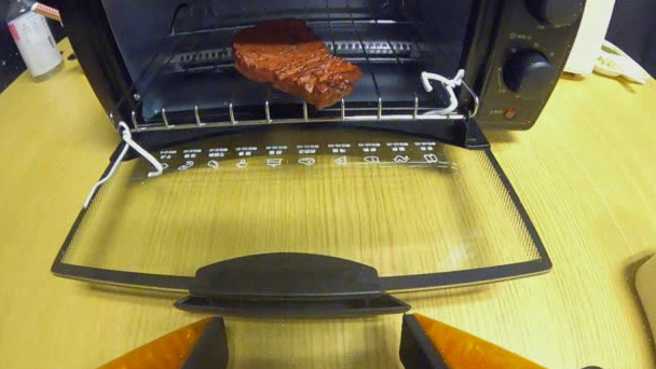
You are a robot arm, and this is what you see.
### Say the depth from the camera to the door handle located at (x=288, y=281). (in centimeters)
14.0 centimeters.

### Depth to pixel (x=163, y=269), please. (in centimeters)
19.2 centimeters.

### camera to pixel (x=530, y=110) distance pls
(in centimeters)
23.2 centimeters.

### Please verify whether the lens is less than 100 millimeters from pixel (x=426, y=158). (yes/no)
No.

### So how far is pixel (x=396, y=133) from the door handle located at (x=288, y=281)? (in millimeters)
157 millimeters.

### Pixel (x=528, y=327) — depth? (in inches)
6.4 inches.

